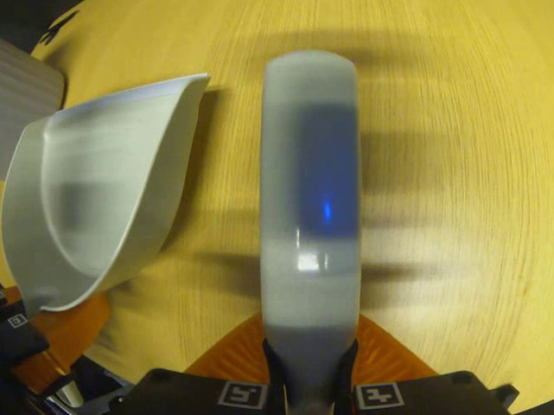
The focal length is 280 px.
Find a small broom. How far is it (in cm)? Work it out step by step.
Pixel: (309, 199)
Opposite edges: (261, 276), (360, 274)
Span in pixels = √((360 - 261)² + (276 - 274)²) = 99 px
Real span ≈ 3.6 cm
Depth = focal length × real span / span in pixels = 280 × 3.6 / 99 = 10.2 cm
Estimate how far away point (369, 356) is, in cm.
9.1
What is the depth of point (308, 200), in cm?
9.3
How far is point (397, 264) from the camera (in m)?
0.158
